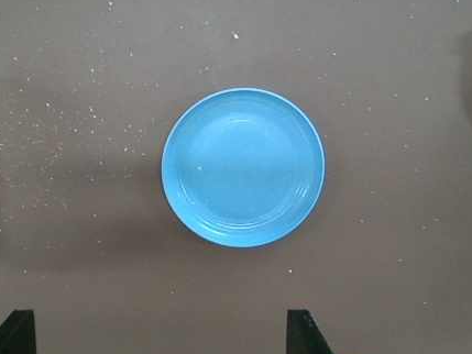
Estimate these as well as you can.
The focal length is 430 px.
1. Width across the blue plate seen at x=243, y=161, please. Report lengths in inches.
7.8 inches
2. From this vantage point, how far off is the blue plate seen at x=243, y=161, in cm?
53.4 centimetres
